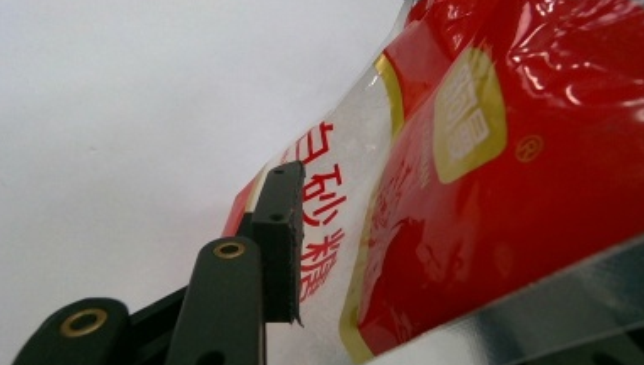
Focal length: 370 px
**Question:** Work out which of pixel (223, 27) and pixel (343, 225) is closer to the camera.
**Answer:** pixel (343, 225)

**Question:** Distance from camera to pixel (201, 117): does it exceed 20 centimeters?
**Answer:** yes

**Question:** Is the distance from the camera to pixel (12, 244) smaller than the distance from the camera to pixel (354, 239)?
**Answer:** no

**Question:** Is the distance from the camera to pixel (124, 245) greater than the distance to pixel (322, 171)?
**Answer:** yes

